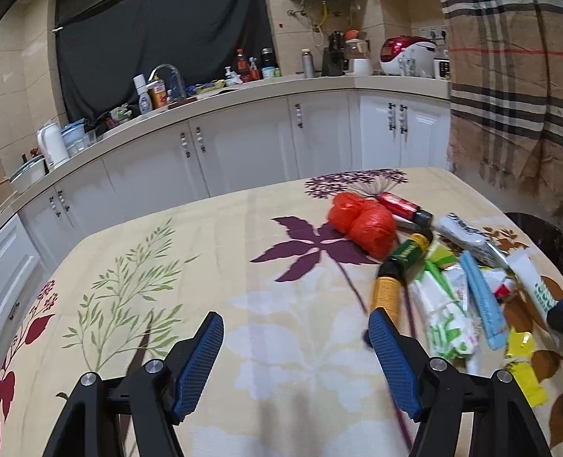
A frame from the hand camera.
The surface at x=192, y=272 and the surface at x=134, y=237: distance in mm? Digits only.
185
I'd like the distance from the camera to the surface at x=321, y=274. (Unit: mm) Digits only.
225
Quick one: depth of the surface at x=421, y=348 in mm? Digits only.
76
